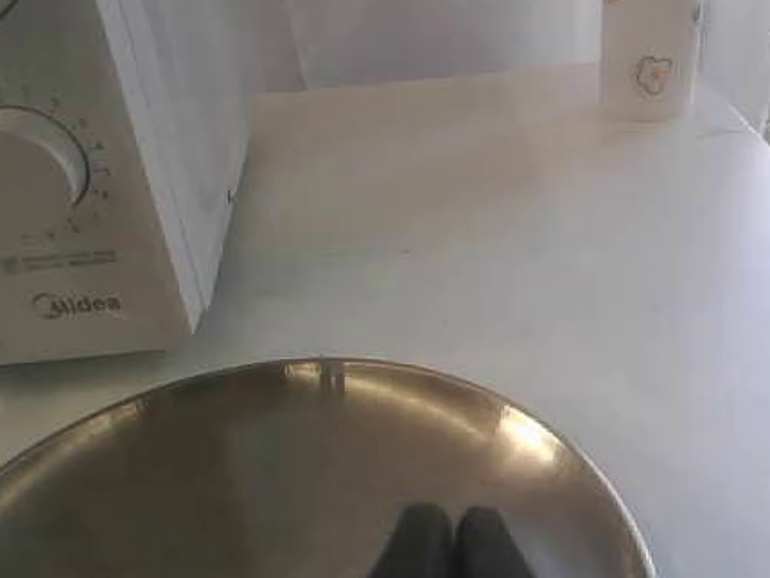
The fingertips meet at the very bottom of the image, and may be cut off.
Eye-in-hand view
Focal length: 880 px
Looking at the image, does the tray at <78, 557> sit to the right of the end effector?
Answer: no
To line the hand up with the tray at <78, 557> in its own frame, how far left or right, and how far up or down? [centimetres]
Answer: left 12.7 centimetres, down 10.7 centimetres
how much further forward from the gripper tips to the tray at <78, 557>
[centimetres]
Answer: 16.5 centimetres
